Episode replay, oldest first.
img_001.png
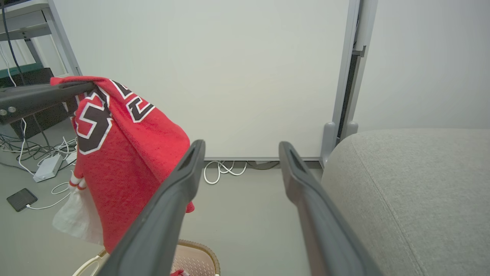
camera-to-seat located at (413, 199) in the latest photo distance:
24.8 cm
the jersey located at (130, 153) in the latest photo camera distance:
20.1 cm
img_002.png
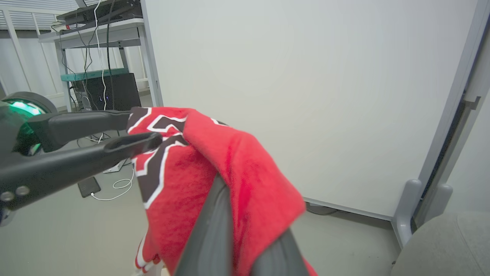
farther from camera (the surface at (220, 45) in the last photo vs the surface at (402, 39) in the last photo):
the surface at (220, 45) in the last photo
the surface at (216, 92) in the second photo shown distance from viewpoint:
70.4 cm
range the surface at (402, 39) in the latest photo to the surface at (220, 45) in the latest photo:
51.3 cm
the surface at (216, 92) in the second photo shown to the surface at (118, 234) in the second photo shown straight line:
65.9 cm
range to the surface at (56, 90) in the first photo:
16.3 cm
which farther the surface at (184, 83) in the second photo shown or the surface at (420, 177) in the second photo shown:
the surface at (184, 83) in the second photo shown
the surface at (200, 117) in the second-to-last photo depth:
75.4 cm
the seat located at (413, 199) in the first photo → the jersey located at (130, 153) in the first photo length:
36.7 cm
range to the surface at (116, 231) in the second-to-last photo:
21.5 cm
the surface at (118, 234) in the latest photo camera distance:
69.5 cm
